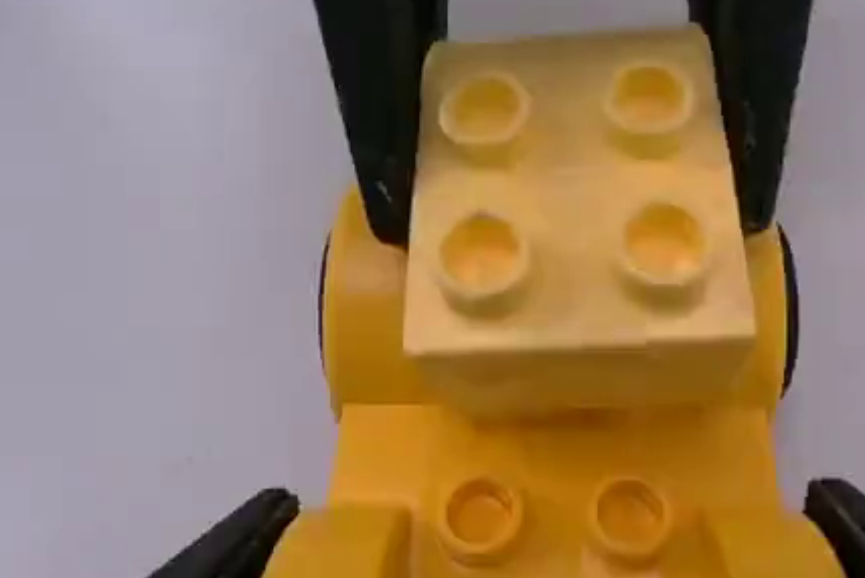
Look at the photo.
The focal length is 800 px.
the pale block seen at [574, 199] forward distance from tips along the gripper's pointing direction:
7 mm
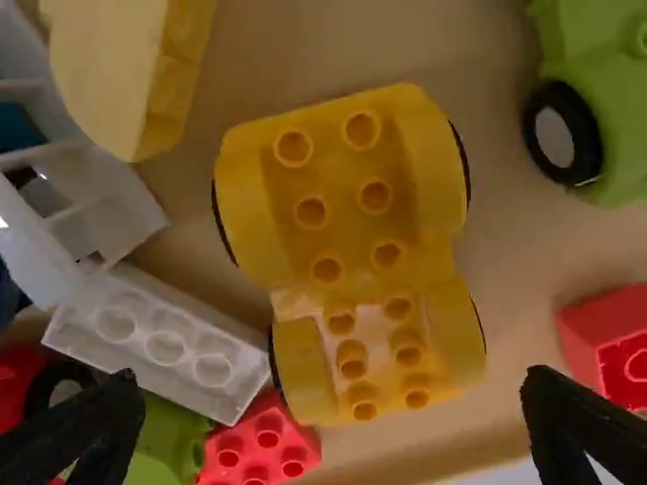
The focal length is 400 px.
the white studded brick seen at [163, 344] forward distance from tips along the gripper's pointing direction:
25 mm
